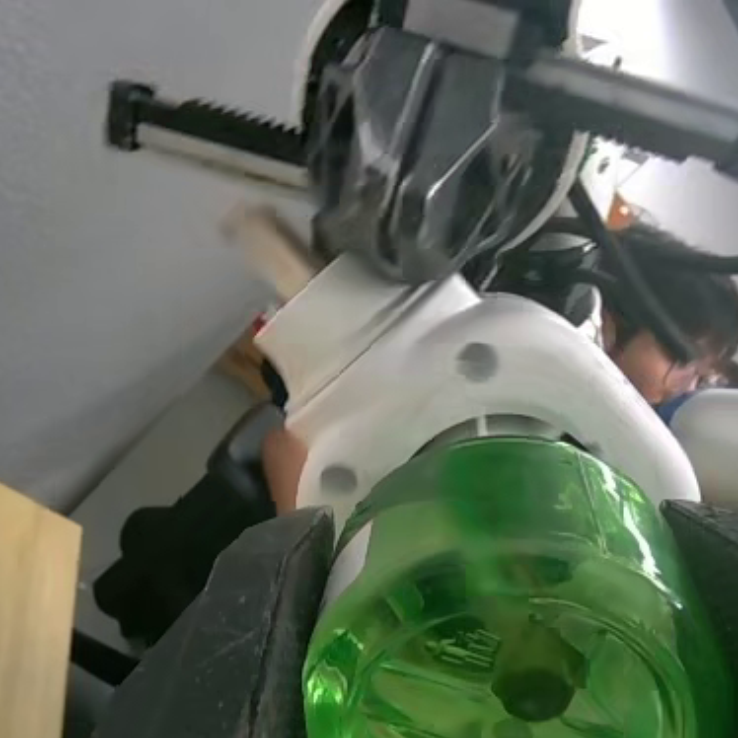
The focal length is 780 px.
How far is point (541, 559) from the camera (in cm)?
7.5
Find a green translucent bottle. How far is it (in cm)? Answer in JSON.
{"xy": [516, 681], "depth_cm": 7.9}
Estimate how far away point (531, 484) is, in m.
0.09
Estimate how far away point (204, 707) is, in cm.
6.1
